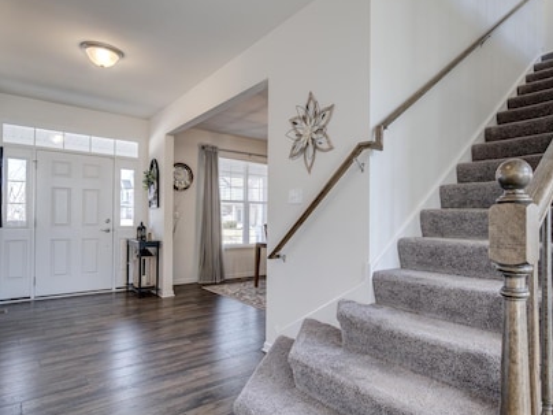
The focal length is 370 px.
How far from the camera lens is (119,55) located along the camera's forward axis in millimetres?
4000

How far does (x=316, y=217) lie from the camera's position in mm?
2608

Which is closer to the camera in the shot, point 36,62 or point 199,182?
point 36,62

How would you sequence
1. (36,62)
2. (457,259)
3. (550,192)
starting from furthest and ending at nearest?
(36,62) > (457,259) > (550,192)

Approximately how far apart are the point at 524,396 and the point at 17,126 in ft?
20.9

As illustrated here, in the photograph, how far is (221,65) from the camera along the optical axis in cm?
404

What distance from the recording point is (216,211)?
6.57 meters

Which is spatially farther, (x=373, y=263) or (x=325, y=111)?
(x=325, y=111)

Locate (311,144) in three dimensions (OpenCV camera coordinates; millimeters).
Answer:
(275, -453, 2686)

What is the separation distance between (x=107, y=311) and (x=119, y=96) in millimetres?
2748

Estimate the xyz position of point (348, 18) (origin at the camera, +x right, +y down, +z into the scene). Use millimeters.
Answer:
(492, -1238, 2432)

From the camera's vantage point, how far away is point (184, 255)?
259 inches

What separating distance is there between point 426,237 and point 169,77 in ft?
11.4

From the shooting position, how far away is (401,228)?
2.37 m

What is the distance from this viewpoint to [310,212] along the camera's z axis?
256 cm

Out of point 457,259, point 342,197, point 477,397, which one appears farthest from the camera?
point 342,197

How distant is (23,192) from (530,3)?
22.1 feet

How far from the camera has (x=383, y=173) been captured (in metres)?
2.28

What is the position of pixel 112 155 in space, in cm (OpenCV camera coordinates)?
(-238, -76, 609)

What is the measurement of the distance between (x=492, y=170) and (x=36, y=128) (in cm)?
574

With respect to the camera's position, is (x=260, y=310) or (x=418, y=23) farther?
(x=260, y=310)

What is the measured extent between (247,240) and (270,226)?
13.2 ft

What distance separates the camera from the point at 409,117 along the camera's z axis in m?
2.46
